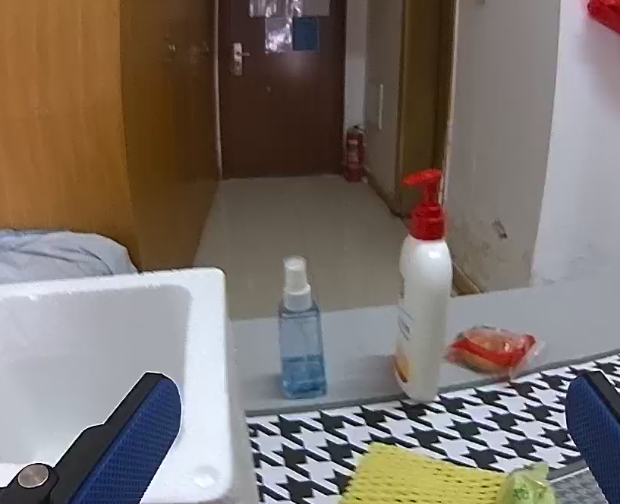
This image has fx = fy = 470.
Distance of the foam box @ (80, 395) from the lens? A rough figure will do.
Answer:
About 29cm from the camera.
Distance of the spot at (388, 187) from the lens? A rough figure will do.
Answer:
About 315cm from the camera.
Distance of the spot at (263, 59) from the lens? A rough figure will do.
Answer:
About 353cm from the camera.
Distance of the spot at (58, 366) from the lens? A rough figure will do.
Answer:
About 28cm from the camera.
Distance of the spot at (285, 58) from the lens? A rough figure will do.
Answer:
About 354cm from the camera.
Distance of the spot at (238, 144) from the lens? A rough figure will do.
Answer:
About 379cm from the camera.
